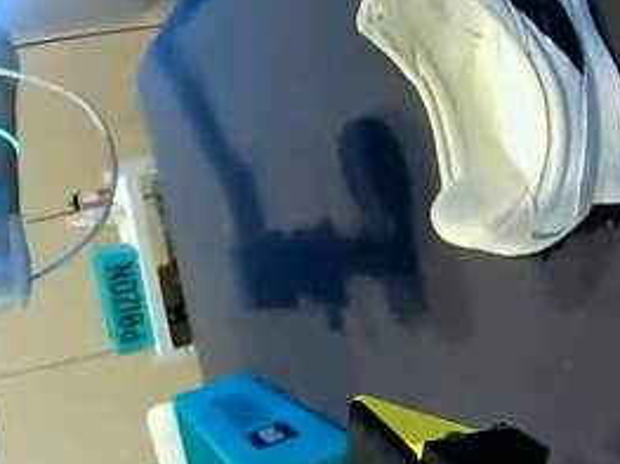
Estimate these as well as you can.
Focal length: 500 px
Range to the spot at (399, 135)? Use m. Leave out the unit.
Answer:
0.401
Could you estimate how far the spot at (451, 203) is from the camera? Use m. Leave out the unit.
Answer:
0.224
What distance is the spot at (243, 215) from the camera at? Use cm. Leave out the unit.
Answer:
71.6
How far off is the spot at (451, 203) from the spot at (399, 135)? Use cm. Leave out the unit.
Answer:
18.9
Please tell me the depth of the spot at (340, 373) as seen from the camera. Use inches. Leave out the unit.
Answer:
22.2
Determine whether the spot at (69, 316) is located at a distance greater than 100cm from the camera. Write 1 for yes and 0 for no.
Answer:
1
